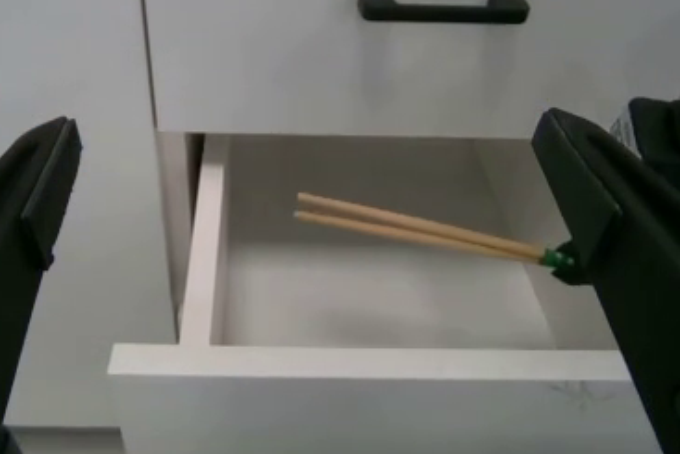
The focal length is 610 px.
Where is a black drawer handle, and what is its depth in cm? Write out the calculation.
Pixel: (504, 10)
Edge pixels: (358, 5), (528, 8)
Span in the image = sqrt((528 - 358)^2 + (8 - 5)^2) = 170 px
Physical span ≈ 10.2 cm
Depth = focal length * physical span / span in the image = 610 * 10.2 / 170 = 36.6 cm
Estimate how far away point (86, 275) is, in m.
0.514
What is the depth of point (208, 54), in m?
0.393
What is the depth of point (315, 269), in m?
0.559
